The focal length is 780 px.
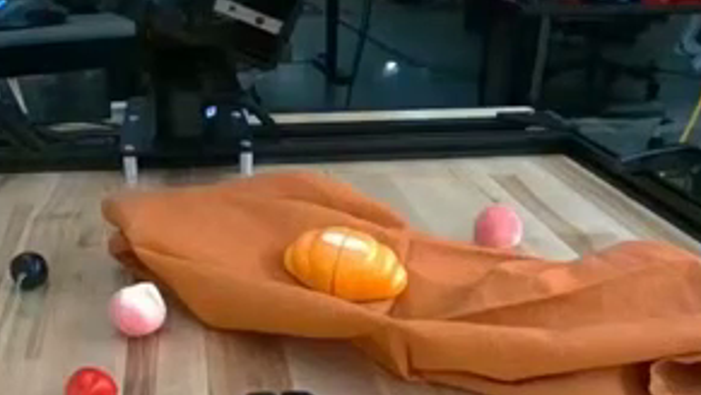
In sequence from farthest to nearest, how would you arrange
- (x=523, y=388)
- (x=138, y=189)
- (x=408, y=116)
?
(x=408, y=116)
(x=138, y=189)
(x=523, y=388)

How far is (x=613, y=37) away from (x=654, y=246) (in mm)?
3579

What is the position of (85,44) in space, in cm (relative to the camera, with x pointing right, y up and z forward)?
(-37.5, 21.7, 108.5)

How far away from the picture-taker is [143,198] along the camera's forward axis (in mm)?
508

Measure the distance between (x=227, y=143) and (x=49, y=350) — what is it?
0.35m

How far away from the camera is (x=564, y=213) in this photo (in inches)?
26.08

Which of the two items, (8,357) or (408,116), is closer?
(8,357)

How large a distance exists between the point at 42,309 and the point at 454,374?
248mm

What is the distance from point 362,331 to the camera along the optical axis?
0.40m

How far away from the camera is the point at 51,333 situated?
1.414ft

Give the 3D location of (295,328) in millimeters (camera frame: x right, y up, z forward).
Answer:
(-31, -71, 417)

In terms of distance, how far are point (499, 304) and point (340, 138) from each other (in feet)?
1.32

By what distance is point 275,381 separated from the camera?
0.40 metres

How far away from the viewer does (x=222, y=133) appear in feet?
2.39

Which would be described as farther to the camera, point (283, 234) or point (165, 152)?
point (165, 152)

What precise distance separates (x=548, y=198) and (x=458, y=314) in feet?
0.91

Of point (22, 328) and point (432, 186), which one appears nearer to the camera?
point (22, 328)

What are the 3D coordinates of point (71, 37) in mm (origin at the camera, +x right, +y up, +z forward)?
(-390, 224, 1069)

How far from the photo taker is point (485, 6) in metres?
2.80

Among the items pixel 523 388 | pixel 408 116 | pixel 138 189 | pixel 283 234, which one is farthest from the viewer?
pixel 408 116

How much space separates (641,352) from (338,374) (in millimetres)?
146

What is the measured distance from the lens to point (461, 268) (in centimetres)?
51.9

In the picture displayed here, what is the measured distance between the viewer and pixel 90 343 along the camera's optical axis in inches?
16.65
